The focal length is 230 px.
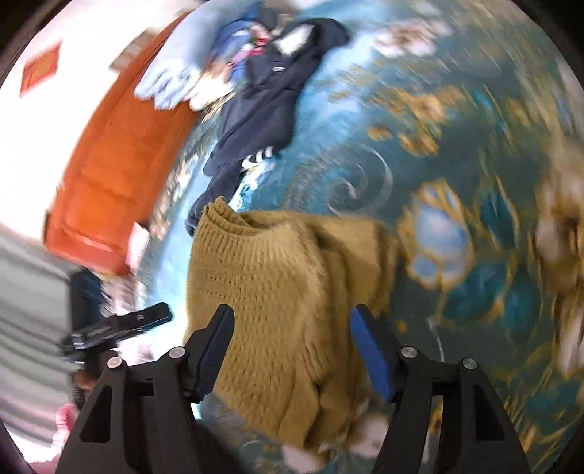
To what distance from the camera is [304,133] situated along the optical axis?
314 mm

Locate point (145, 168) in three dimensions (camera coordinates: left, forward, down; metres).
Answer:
(0.752, 0.915, -0.421)

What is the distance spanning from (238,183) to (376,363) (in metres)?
0.402

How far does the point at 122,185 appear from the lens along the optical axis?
0.861 metres

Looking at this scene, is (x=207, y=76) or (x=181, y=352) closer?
(x=181, y=352)

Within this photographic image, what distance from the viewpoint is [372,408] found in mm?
136

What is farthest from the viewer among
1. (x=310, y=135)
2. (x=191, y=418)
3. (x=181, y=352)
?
(x=310, y=135)

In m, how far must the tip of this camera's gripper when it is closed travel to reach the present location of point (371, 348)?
0.056

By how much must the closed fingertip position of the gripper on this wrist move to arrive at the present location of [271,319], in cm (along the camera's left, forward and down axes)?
(1.8, 5.0, 2.0)

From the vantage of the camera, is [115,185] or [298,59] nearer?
[298,59]

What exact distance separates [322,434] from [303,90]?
522 mm

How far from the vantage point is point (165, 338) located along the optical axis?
47.9 centimetres

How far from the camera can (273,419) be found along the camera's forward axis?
5.42 inches

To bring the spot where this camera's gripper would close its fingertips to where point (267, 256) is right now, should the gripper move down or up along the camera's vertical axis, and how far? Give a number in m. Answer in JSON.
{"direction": "up", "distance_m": 0.031}

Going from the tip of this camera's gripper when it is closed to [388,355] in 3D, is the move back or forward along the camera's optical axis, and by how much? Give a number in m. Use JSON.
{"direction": "back", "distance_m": 0.056}

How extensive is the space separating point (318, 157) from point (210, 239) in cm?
17.2

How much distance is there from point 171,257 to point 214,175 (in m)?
0.301

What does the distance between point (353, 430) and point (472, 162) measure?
248mm

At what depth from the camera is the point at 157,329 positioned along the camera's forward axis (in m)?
0.534

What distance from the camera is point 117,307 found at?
2.694 ft

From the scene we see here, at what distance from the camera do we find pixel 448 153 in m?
0.154

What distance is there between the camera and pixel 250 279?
0.686 ft

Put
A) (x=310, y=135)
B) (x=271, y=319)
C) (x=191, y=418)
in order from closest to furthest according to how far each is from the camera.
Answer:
(x=191, y=418) < (x=271, y=319) < (x=310, y=135)

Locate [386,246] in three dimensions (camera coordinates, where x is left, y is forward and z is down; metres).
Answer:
(-0.068, 0.150, -0.003)

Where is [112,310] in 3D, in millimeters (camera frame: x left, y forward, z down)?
(866, 796, 290)

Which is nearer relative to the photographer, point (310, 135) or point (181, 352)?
point (181, 352)

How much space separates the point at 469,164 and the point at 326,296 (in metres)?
0.169
